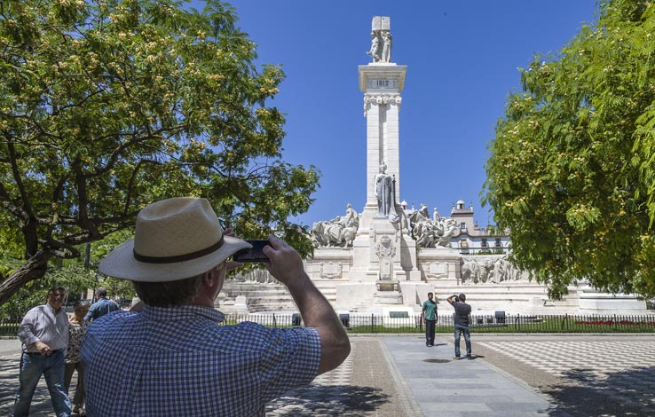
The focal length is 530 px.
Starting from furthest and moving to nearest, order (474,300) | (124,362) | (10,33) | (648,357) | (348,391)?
(474,300), (648,357), (348,391), (10,33), (124,362)

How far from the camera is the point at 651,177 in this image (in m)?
4.57

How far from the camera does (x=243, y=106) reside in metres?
9.70

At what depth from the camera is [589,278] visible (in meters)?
9.36

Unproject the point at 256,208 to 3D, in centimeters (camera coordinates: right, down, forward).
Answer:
(-138, 1, 1022)

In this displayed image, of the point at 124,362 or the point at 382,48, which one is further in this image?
the point at 382,48

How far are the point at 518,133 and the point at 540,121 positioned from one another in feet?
1.19

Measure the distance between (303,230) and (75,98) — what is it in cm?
472

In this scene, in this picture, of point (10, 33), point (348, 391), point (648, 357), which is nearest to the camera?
point (10, 33)

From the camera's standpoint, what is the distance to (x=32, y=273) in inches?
312

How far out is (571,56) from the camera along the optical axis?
7.36 meters

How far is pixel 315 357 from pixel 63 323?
6470 millimetres

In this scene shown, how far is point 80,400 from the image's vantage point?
7.75 meters

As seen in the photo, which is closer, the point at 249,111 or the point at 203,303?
the point at 203,303

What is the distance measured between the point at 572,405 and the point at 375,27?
113 ft

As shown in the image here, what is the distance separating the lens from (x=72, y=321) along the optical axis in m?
8.45

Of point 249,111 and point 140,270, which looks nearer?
point 140,270

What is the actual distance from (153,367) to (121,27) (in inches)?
303

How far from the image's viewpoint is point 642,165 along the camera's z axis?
14.8 ft

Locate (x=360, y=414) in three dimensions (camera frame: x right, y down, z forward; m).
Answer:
(0.48, 3.00, 7.69)

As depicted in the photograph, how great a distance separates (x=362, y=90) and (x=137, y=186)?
30.2m

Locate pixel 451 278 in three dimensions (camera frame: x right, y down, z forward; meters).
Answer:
(8.04, 4.52, 34.34)

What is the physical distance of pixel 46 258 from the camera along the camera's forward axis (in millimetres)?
8070
